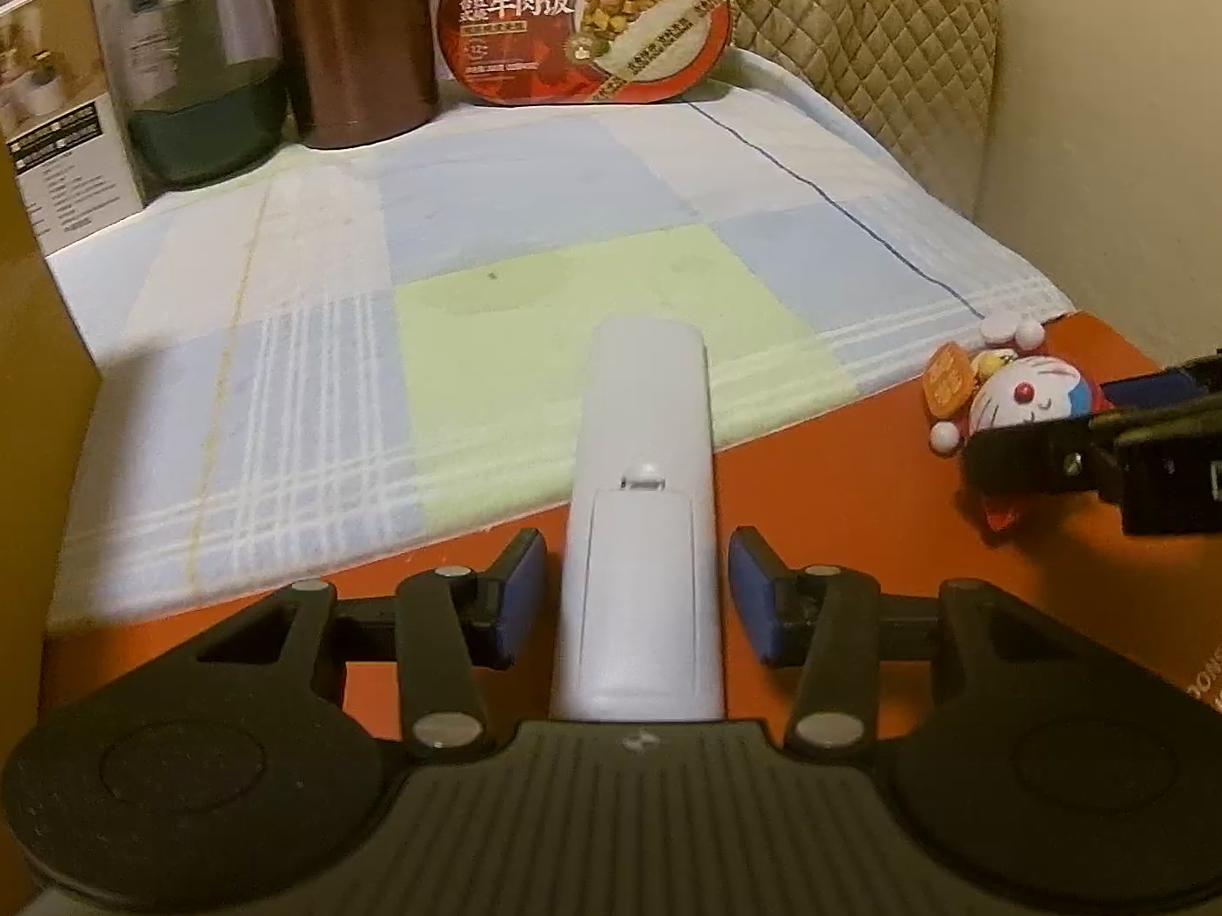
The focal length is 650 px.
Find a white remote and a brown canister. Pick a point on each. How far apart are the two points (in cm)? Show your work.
White remote: pixel (644, 528), depth ≈ 14.7 cm
Brown canister: pixel (350, 3), depth ≈ 34.1 cm
Offset across the image ≈ 33.6 cm
Depth offset = 34.1 - 14.7 = 19.4 cm
Distance = √(offset across the image² + depth offset²) = √(33.6² + 19.4²) = 38.8 cm
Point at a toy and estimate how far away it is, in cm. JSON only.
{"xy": [1019, 392], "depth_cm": 15.7}
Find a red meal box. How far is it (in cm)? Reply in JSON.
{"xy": [587, 29], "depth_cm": 40.8}
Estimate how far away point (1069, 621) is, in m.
0.145
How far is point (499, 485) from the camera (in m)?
0.185
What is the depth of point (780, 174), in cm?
34.6
